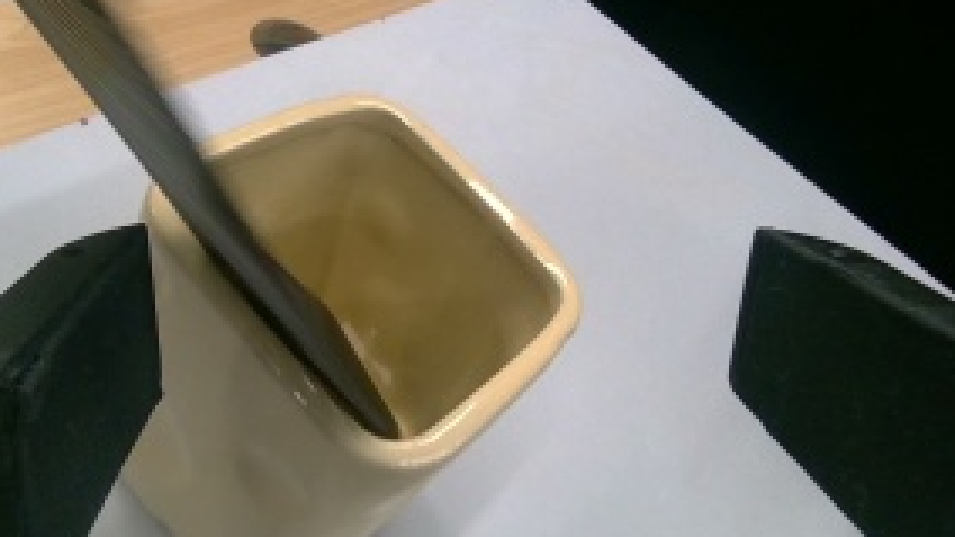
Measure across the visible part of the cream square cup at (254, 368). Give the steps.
Physical span ~ 12.9 cm
Edge pixels: (130, 485), (470, 167)
Span in pixels = sqrt((470 - 130)**2 + (485 - 167)**2) = 466 px
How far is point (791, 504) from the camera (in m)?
0.315
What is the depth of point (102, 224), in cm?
27.3
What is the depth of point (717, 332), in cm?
36.8
